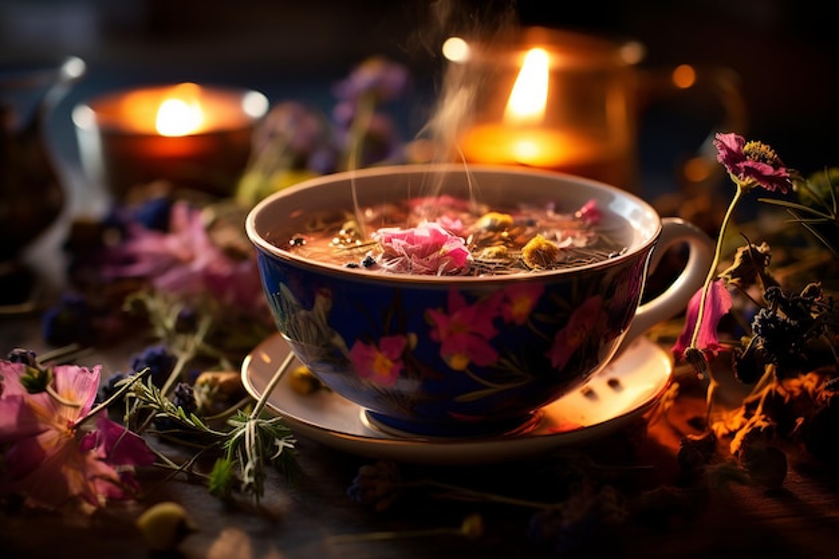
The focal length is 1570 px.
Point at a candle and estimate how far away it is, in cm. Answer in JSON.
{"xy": [169, 136], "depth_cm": 60.1}
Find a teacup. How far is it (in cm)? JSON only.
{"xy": [463, 313], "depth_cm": 37.4}
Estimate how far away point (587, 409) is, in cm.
42.7
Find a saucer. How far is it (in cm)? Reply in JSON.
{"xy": [547, 430], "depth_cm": 41.3}
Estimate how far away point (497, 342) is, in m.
0.38
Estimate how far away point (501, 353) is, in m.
0.38
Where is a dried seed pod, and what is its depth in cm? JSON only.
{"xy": [164, 526], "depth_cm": 36.2}
